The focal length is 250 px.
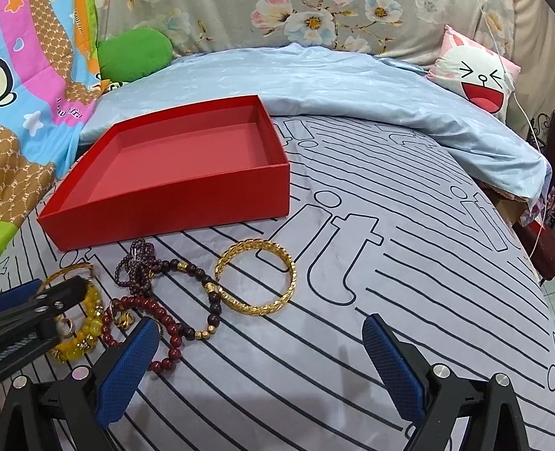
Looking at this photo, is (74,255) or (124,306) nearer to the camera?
(124,306)

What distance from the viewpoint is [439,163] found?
0.297 metres

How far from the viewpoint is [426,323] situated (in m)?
0.141

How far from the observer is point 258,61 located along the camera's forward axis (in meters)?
0.720

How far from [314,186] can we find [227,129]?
192 mm

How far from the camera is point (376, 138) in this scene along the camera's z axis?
0.340m

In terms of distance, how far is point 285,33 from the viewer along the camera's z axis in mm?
872

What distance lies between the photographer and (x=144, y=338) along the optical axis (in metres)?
0.088

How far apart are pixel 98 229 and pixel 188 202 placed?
9.2 cm

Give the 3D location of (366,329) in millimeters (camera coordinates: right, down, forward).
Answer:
(44, 50, 110)

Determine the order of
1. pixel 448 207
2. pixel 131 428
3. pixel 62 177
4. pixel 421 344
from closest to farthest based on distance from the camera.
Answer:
pixel 131 428
pixel 421 344
pixel 448 207
pixel 62 177

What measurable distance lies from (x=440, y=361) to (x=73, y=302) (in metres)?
0.245

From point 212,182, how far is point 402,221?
166mm

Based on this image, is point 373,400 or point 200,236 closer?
point 373,400

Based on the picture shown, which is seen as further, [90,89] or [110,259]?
[90,89]

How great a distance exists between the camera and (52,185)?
0.320 m

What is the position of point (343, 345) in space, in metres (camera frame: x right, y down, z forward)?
(0.041, 0.071, 0.136)

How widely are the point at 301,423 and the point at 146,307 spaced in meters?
0.122

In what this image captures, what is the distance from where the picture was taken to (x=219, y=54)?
867 mm

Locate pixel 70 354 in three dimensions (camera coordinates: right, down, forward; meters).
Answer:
(-0.149, 0.089, 0.117)

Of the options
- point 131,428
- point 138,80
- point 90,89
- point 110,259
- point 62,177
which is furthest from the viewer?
point 138,80

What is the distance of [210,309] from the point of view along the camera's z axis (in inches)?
5.97

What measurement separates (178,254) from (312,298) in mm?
110
